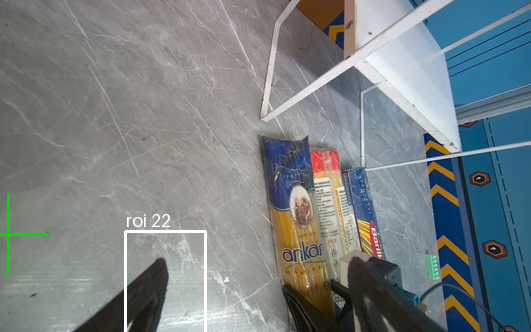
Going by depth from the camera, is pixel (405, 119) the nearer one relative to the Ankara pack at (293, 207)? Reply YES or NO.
NO
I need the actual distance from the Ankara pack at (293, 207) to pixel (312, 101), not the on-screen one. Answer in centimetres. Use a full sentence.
The direct distance between the Ankara pack at (293, 207) and pixel (312, 101) works out to 21.8 cm.
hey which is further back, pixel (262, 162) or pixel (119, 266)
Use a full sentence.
Depth comparison of pixel (262, 162) and pixel (119, 266): the farther is pixel (262, 162).
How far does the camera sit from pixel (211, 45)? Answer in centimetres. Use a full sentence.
Seen from the camera, pixel (211, 45) lies at a depth of 28.0 cm.
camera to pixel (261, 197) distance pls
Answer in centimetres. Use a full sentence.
Pixel (261, 197) has a depth from the camera of 28.0 cm.
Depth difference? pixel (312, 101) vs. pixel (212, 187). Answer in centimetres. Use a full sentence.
The additional distance from the camera to pixel (312, 101), beyond pixel (212, 187), is 13.9 cm.
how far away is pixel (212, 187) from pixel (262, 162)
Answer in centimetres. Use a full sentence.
Pixel (262, 162) and pixel (212, 187) sit about 8.8 cm from each other.
